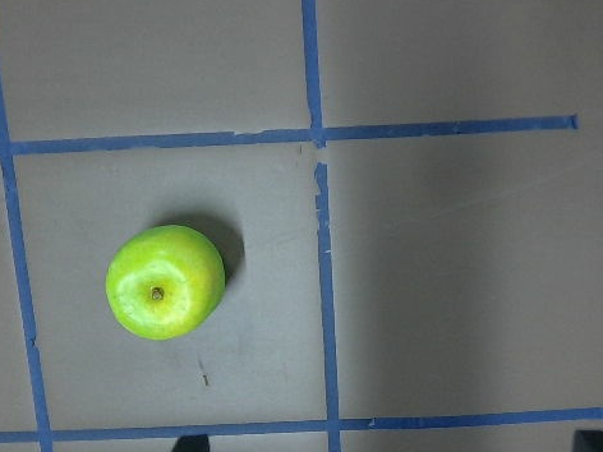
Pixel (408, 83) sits 17 inches from the camera.
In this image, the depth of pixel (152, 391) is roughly 19 inches.
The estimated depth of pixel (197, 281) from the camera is 16 inches.
